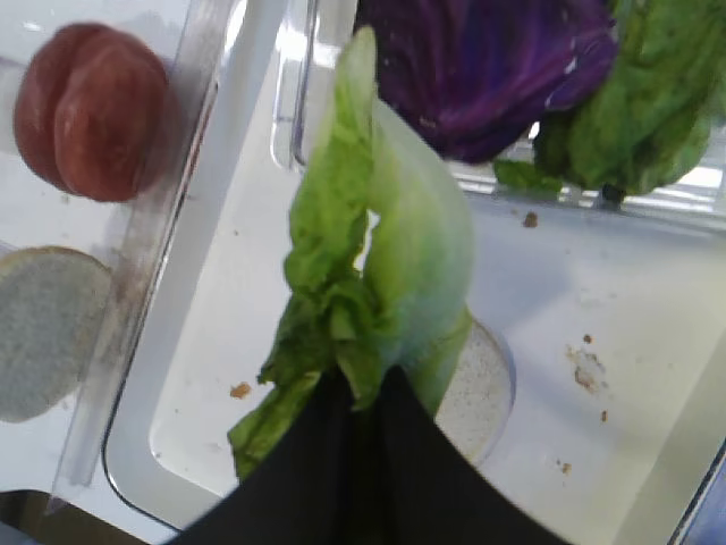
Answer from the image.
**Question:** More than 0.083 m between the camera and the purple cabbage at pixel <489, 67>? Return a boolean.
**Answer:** true

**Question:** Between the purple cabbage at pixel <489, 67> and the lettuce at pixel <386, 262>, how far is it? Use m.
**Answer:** 0.128 m

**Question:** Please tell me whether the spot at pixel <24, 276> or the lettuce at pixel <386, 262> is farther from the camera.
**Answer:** the spot at pixel <24, 276>

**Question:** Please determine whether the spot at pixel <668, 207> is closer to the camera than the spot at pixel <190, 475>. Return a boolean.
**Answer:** true

